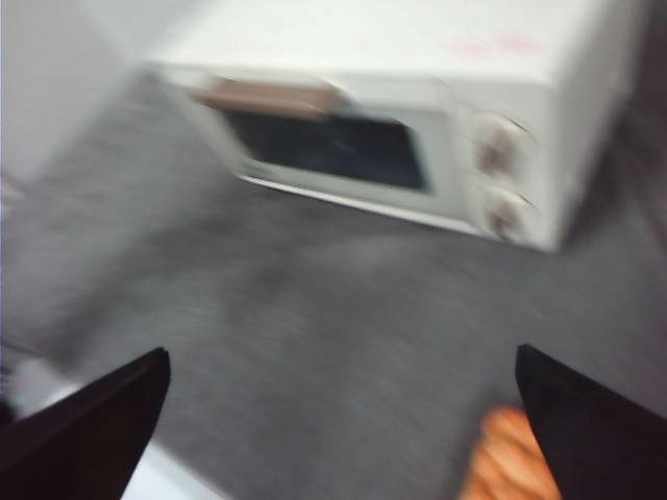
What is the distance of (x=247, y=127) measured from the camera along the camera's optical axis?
1.581 feet

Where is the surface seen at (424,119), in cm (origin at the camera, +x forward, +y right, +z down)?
(31.5, 5.5, -8.7)

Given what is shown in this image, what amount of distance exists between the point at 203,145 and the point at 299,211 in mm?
237

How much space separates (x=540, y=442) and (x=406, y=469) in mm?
276

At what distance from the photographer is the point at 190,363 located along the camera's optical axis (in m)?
0.48

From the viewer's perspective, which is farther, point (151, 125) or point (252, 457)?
point (151, 125)

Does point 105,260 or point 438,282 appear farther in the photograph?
point 105,260

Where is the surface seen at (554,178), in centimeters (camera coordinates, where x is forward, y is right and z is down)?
(30.5, 13.8, -4.5)

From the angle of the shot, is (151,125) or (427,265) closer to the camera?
(427,265)

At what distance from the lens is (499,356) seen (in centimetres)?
37.6

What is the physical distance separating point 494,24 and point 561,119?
0.07 m

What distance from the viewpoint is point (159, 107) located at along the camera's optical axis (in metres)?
0.80

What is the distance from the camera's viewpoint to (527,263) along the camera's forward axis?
40.9 cm

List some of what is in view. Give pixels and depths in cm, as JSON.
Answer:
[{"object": "oven", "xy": [417, 116], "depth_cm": 31.7}, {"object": "bread", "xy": [513, 458], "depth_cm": 30.0}]

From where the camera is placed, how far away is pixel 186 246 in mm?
584

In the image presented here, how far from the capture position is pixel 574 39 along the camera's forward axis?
0.835 ft

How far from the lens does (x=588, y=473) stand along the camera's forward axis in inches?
3.62

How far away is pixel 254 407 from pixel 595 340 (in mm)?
291
